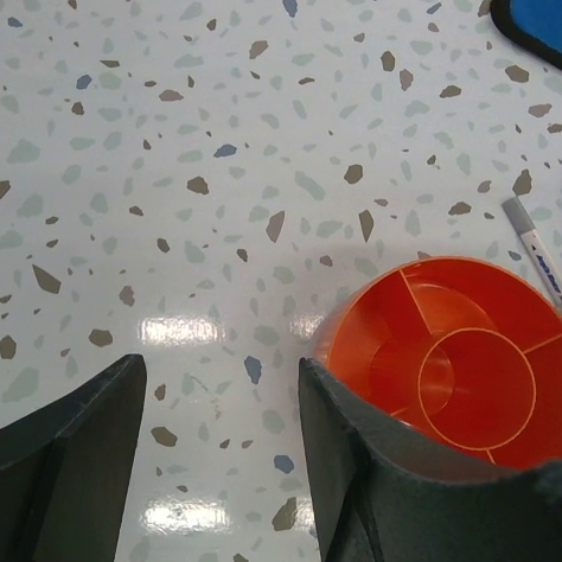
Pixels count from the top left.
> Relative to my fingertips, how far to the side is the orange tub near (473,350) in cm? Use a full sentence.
Relative to the jaws, the side-to-side position of the orange tub is 14.1 centimeters right.
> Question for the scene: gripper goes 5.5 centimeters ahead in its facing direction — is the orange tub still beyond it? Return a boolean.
true
